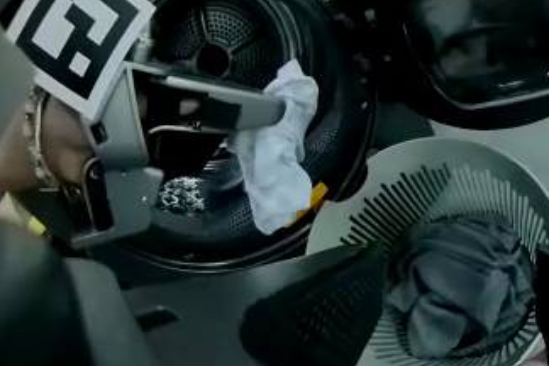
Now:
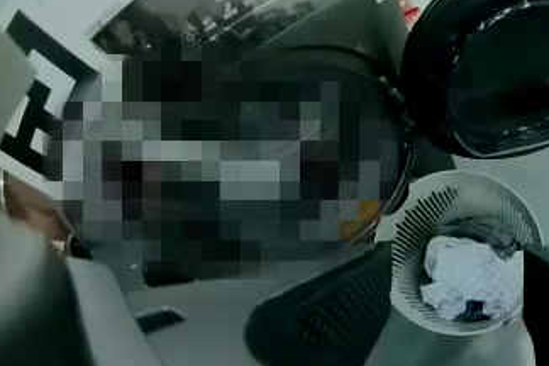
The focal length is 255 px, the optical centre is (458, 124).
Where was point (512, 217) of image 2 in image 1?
[515, 208]
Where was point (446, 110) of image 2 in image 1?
[406, 26]
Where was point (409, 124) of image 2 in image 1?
[363, 68]
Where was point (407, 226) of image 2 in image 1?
[367, 221]
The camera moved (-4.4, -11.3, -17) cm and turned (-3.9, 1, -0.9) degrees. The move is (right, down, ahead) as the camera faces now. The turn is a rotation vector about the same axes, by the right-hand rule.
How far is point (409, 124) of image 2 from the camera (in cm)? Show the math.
Same point in image 1: (363, 68)
Lens distortion: small
With the camera's turn undone = (363, 68) rotated by (3.9, -1, 0.9) degrees = (357, 47)
Shift in y = 47 - 124 = -77 px
Pixels from centre = 47 - 124 = -77 px
Depth = (focal length * move down - pixels from centre * move ahead) / shift = (255 * (-11.3) - (-77) * (-17)) / (-77) = (-2881.5 - 1309) / (-77) = -4190.5 / (-77) = 54.4 cm
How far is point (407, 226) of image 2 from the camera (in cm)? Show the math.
Same point in image 1: (367, 221)
Lens distortion: too large to triangulate
Estimated depth: about 61.9 cm
